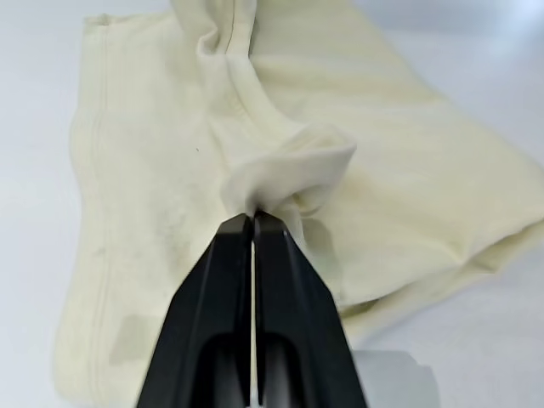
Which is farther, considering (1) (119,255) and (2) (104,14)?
(2) (104,14)

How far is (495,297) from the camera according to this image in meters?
0.122

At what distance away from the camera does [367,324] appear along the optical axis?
0.114 m

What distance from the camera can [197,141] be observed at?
0.173 meters

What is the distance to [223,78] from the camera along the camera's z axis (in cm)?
18.5

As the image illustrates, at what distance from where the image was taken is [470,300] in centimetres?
12.1

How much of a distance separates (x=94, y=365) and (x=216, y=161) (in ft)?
0.387

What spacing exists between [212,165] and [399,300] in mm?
126

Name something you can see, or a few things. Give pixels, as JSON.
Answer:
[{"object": "T-shirt", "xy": [409, 169]}]

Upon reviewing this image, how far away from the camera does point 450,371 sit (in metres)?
0.112

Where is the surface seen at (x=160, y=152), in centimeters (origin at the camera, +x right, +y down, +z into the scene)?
(-7.4, -4.2, 16.9)

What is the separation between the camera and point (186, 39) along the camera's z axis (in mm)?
217

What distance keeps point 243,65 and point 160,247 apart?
0.489 feet

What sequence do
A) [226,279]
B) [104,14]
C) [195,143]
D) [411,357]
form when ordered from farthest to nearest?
1. [104,14]
2. [195,143]
3. [411,357]
4. [226,279]

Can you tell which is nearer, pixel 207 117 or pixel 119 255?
pixel 119 255

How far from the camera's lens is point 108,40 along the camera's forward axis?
237 mm

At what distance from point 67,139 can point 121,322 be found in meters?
0.141

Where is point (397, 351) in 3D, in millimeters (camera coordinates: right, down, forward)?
(55, 59, 113)
